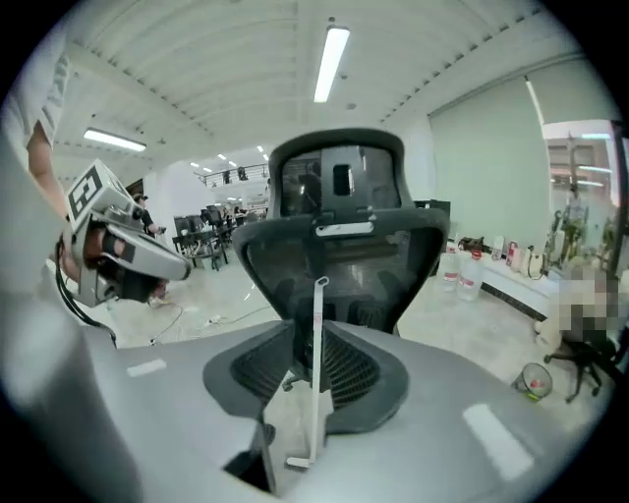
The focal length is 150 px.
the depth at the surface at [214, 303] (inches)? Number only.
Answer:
70.9
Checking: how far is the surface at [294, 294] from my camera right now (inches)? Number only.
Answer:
16.0
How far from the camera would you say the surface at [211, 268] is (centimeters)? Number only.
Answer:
312.8
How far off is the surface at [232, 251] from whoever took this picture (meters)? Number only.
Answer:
3.641
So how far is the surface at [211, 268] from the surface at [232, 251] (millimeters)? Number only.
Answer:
704
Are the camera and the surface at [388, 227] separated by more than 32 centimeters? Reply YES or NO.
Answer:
NO
